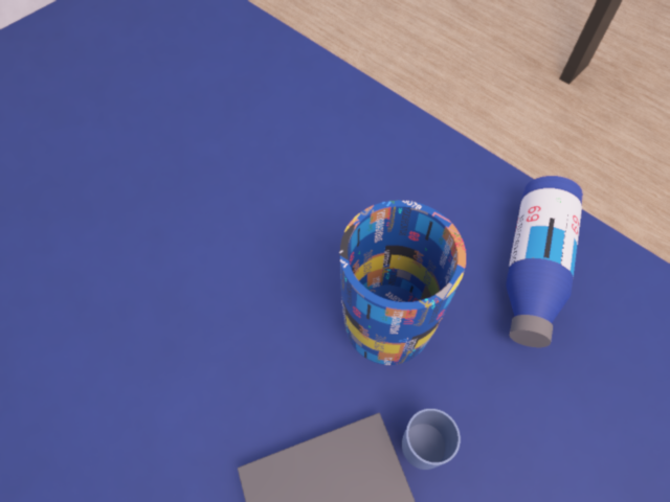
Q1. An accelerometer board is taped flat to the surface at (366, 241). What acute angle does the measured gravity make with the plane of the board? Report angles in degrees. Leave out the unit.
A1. 0

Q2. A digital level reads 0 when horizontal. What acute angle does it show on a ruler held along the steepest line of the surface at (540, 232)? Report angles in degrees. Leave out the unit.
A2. 25

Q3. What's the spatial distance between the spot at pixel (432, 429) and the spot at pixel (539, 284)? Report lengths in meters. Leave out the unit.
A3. 0.137

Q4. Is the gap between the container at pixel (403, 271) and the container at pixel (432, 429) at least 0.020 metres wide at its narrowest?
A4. Yes.

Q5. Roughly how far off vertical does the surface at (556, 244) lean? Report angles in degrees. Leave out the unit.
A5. 84

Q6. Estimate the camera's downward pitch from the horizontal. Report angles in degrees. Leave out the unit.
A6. 61

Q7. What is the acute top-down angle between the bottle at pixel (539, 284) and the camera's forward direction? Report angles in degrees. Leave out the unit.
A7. 21

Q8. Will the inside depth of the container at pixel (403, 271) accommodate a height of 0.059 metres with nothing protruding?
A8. Yes.

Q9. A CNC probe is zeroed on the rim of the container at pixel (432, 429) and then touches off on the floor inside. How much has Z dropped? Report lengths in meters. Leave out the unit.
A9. 0.042

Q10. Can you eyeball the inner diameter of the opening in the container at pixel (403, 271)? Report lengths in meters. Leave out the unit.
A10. 0.069

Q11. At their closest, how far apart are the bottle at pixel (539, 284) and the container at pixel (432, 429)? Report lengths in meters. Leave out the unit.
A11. 0.089

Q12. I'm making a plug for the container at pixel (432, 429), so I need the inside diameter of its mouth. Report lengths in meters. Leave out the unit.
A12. 0.033

